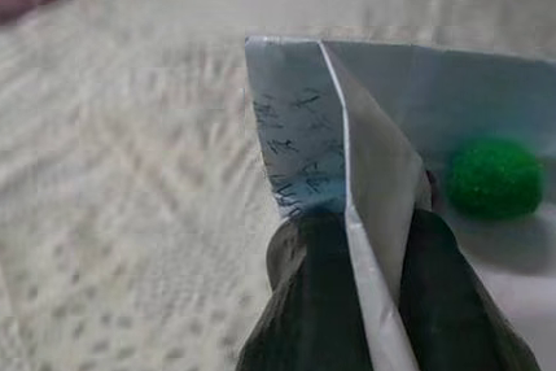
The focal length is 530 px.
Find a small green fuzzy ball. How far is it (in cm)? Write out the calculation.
Location: (493, 180)
Edge pixels: (447, 179), (542, 179)
Apparent size = 542 - 447 = 95 px
Physical size: about 2.0 cm
Distance from the camera = focal length * physical size / apparent size = 530 * 2.0 / 95 = 11.2 cm
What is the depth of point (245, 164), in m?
0.344
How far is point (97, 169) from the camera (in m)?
0.351
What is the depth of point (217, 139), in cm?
37.5
